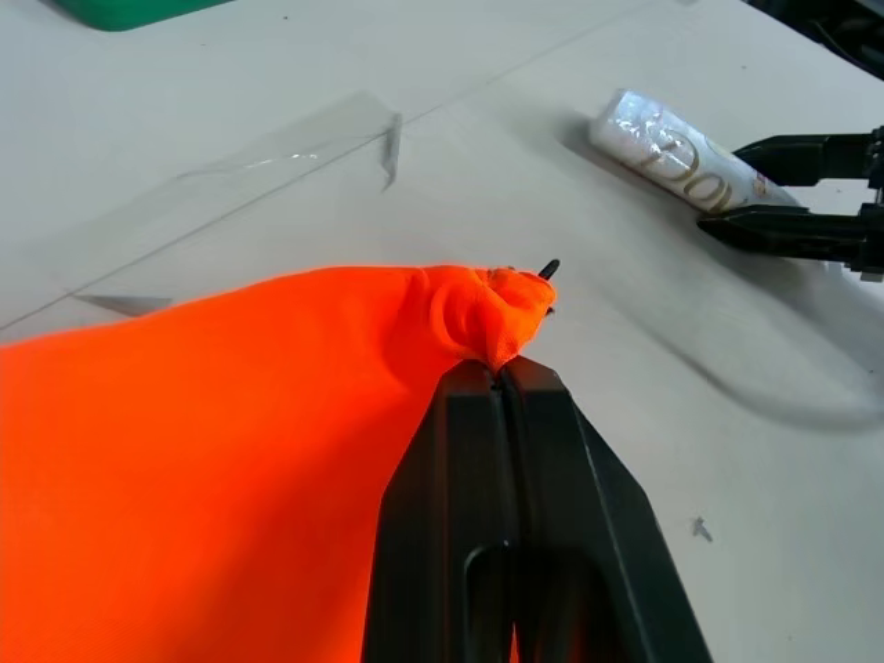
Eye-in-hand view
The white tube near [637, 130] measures 3.4 cm across.
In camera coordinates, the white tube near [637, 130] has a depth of 29.1 cm.
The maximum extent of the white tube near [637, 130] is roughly 9.5 cm.
